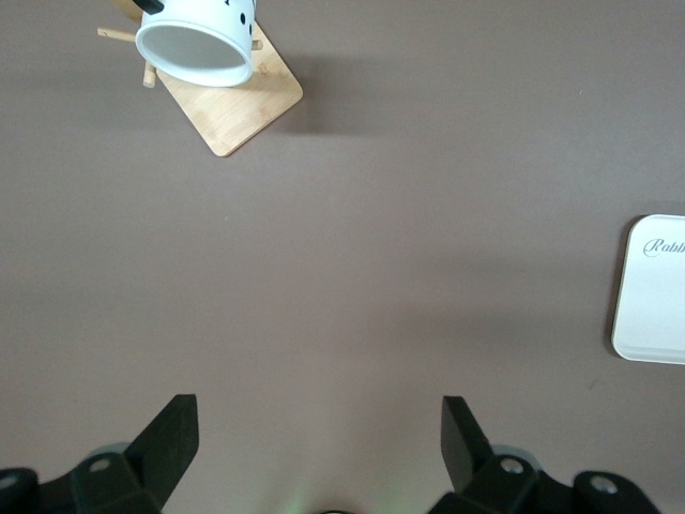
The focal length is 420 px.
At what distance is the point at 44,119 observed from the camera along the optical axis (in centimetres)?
63.0

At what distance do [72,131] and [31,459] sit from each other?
1.856 feet

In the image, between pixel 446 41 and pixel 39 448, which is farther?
pixel 39 448

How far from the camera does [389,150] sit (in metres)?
0.61

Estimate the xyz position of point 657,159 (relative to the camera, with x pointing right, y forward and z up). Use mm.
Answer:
(447, 589, 147)

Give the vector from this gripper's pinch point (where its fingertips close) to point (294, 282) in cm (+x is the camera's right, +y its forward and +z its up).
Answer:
(-6.9, 48.0, 3.0)

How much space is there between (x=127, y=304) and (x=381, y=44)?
1.831 ft

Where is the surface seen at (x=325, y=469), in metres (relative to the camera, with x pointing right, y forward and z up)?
(-0.033, 0.688, -0.347)

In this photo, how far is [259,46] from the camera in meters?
0.46

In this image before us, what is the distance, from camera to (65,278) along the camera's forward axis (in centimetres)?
66.5

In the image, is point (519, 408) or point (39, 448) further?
point (39, 448)

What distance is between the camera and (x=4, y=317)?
680mm

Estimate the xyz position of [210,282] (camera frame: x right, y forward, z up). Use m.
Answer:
(-0.213, 0.652, -0.032)

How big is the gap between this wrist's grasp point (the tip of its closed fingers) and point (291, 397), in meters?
0.54

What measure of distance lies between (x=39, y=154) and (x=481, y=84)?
2.219 ft

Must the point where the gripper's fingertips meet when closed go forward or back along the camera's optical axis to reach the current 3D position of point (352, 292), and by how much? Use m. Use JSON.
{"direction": "forward", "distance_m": 0.478}

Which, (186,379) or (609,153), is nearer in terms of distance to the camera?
(609,153)

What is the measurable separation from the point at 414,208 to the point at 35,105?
0.60m

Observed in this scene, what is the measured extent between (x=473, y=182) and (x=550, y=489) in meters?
0.55

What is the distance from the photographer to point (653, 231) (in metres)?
0.60

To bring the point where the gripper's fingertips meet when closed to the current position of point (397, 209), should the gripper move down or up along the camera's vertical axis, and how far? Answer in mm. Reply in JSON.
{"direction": "up", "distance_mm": 140}

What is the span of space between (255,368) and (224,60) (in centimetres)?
46.2

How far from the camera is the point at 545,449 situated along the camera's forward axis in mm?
662

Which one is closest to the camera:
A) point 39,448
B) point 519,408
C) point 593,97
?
point 593,97

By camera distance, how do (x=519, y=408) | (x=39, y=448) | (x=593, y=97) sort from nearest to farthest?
1. (x=593, y=97)
2. (x=519, y=408)
3. (x=39, y=448)

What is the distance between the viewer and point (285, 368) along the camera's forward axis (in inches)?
26.23

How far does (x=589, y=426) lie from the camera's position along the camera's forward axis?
2.139ft
